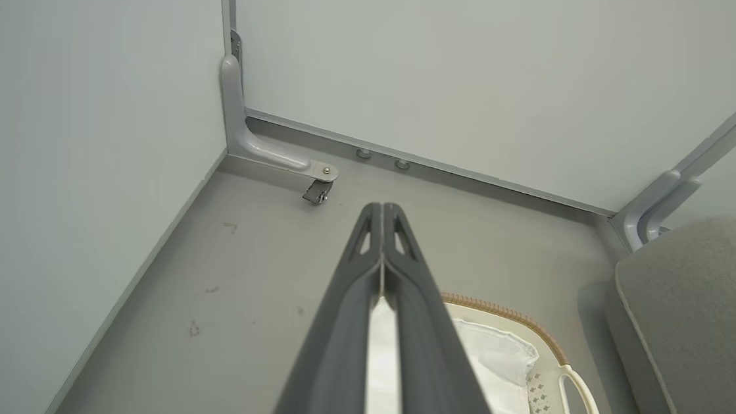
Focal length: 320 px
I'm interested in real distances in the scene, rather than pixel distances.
- Give an estimate of the distance between the point at (556, 82) and the point at (687, 321). Roughly is fine.
- 43 cm.
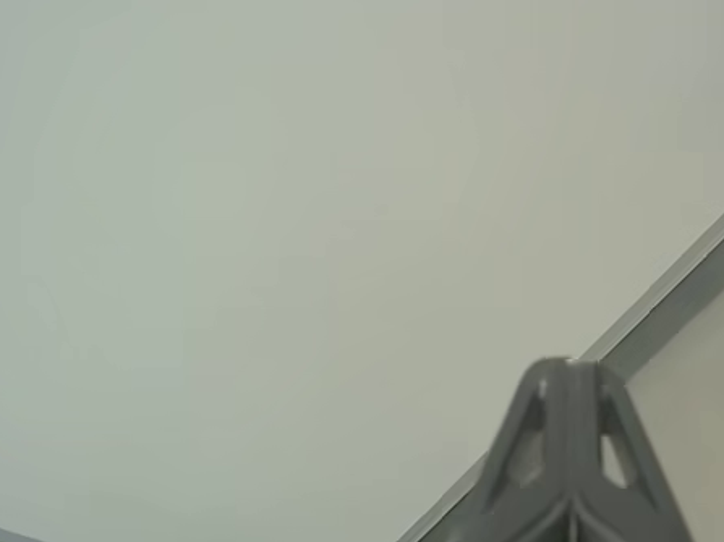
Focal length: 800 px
- Give an estimate of the distance between the point at (83, 101) and the point at (196, 292). Roughly is fine.
- 17 cm.
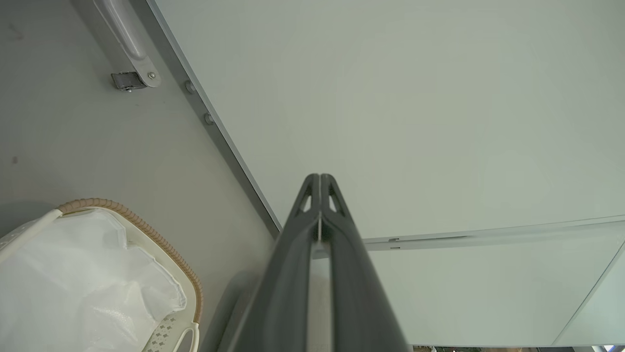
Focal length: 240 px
- Give an estimate of the distance between the point at (196, 227) and the point at (289, 35). Roughly is fine.
- 52 cm.
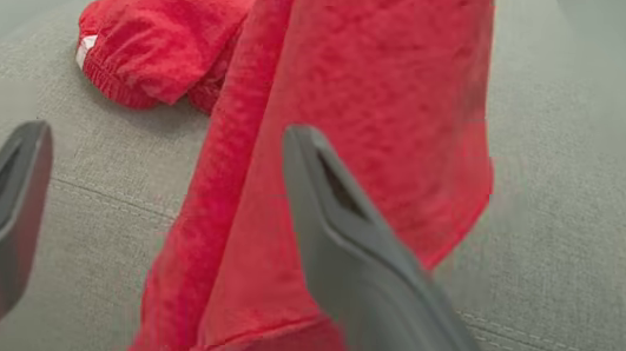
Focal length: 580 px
- Give an estimate of the distance between the point at (611, 17) and the point at (518, 318). Roughly is fine.
- 237 cm.
